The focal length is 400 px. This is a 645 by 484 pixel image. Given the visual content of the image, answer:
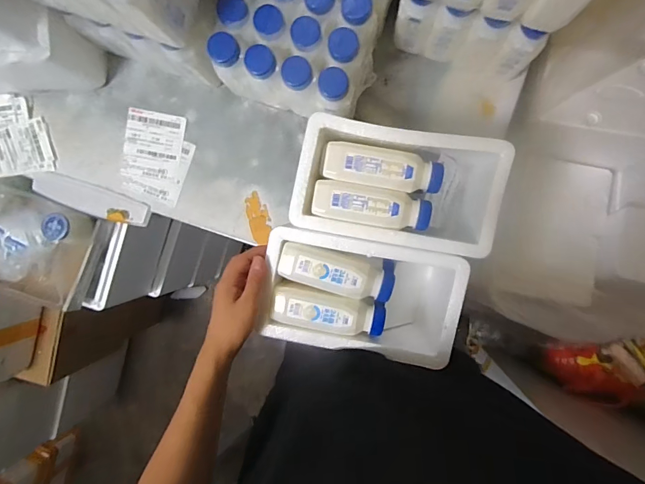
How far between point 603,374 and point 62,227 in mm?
1290

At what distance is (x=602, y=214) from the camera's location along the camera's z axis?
0.81 metres

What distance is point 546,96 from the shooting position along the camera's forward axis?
68.6 centimetres

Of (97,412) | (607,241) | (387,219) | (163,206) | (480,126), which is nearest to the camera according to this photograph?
(387,219)

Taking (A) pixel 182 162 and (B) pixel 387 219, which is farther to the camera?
(A) pixel 182 162

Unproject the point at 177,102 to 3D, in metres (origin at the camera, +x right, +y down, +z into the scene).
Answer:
(-0.240, -0.231, 0.674)

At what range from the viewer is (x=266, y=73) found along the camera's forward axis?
0.53 meters

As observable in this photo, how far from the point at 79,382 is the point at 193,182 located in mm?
1172

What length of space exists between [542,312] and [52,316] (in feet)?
3.48

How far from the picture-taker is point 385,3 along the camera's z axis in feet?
1.75

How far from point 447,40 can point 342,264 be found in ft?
1.15

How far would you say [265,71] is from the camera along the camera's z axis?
1.722 feet

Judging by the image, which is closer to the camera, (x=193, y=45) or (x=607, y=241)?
(x=193, y=45)

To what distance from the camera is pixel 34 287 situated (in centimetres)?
77.9

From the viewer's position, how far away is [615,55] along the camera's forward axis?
655mm

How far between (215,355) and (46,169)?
48.9 centimetres

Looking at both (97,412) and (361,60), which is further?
(97,412)

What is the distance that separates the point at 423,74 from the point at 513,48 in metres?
0.15

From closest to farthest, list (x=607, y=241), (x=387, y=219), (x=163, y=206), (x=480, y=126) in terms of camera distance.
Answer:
1. (x=387, y=219)
2. (x=480, y=126)
3. (x=163, y=206)
4. (x=607, y=241)

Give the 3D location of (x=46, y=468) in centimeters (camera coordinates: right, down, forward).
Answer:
(-93.9, 77.1, 140.6)

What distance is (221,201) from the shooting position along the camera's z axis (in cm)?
67.8

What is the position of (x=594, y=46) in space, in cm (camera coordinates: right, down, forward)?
(45.5, -32.6, 65.2)

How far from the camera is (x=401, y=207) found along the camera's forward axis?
0.50 meters
